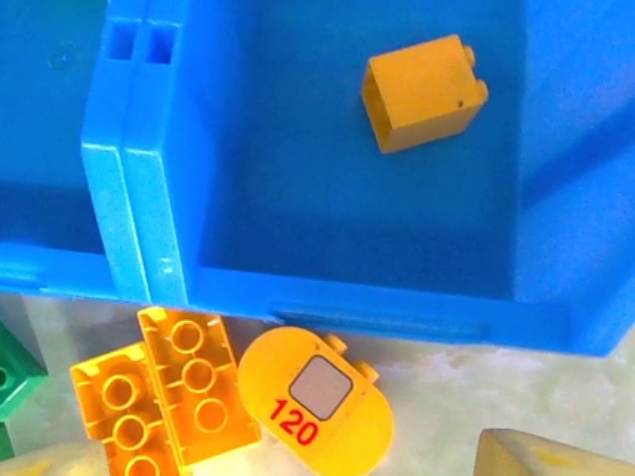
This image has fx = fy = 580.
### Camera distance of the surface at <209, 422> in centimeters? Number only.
22.2

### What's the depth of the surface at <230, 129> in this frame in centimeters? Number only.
23.0

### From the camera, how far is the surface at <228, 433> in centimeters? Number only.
22.0

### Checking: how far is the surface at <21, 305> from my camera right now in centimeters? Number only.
24.8

